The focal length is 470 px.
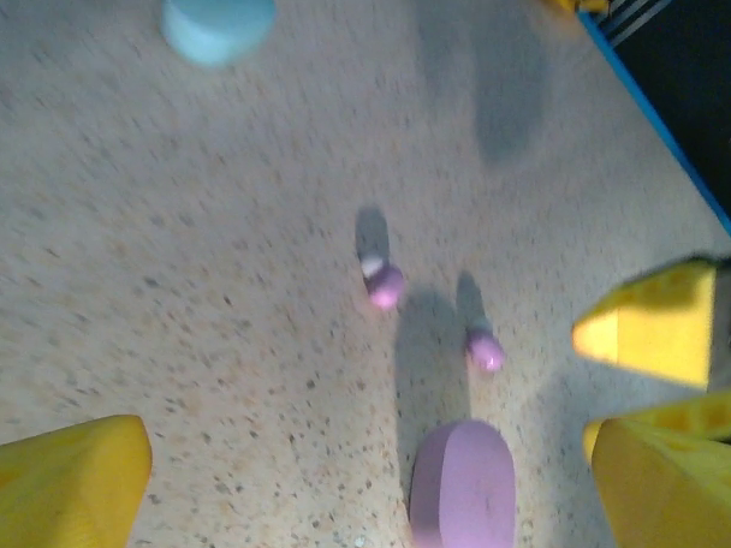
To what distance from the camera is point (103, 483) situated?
8.0cm

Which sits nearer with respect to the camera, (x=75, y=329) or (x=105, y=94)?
(x=75, y=329)

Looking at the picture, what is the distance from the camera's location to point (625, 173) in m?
0.443

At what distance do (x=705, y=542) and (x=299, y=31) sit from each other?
0.293 meters

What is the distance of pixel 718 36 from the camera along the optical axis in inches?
20.54

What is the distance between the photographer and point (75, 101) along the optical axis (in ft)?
0.616

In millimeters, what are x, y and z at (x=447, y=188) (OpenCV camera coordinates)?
(51, -54, 293)

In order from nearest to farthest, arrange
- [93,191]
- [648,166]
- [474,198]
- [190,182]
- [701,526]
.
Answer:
[701,526]
[93,191]
[190,182]
[474,198]
[648,166]

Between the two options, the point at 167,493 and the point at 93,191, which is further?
the point at 93,191

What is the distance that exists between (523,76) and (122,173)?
35.3 cm

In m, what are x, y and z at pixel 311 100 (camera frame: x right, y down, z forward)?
(-0.030, -0.097, 0.260)

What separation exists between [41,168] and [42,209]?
0.056 ft

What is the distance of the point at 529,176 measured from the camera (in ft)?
1.147

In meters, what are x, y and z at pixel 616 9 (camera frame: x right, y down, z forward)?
(0.312, -0.330, 0.576)

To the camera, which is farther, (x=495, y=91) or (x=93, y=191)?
(x=495, y=91)

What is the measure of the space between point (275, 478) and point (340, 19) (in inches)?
10.82

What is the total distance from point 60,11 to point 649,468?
0.261 m

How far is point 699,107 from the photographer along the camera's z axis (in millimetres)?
557

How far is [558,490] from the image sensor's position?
242 millimetres

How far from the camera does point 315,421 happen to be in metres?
0.189

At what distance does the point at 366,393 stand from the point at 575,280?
7.69 inches

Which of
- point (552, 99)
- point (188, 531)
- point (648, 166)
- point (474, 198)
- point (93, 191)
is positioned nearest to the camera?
point (188, 531)

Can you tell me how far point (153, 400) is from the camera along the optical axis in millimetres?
161
